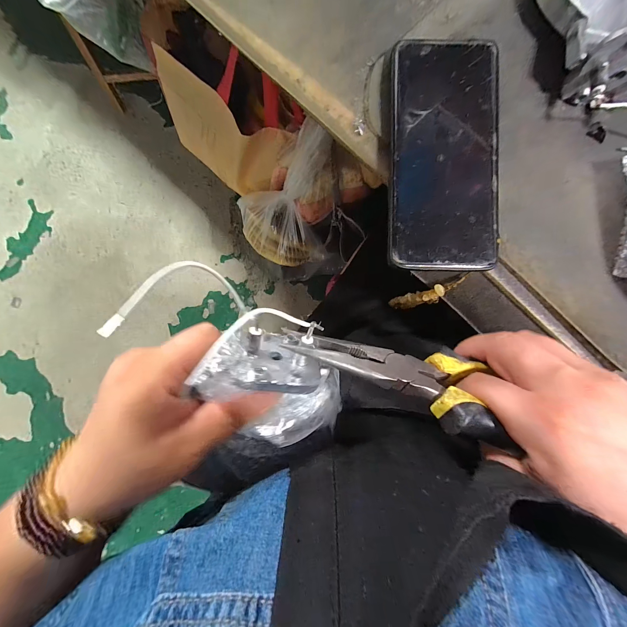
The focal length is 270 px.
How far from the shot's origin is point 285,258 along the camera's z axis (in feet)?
1.73

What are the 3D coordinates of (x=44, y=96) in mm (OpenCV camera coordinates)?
(-1020, -825, 1028)

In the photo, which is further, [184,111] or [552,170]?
[184,111]

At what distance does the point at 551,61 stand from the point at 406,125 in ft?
0.40

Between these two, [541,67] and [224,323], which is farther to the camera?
[224,323]

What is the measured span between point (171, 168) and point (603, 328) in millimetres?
1232

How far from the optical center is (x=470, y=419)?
0.467 feet

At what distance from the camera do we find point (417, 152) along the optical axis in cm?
19.4

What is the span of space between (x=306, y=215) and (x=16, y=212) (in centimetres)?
122.3

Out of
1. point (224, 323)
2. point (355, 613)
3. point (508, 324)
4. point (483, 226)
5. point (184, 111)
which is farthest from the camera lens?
point (224, 323)

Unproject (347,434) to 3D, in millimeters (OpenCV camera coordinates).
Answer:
(28, 99, 222)

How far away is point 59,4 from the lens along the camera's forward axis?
0.35 m

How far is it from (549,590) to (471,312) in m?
0.17

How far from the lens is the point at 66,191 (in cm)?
102.0

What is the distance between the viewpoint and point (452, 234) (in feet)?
0.63

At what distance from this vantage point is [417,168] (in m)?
0.19

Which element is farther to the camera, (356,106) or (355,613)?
(356,106)

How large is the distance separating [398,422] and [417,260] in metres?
0.13

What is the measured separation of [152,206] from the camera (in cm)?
101.2

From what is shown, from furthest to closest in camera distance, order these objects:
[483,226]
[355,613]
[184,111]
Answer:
[184,111], [483,226], [355,613]

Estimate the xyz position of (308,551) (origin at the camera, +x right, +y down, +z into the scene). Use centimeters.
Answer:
(-0.2, 10.0, 11.3)

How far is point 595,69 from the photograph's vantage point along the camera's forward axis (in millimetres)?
186

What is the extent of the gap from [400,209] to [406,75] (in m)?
0.10
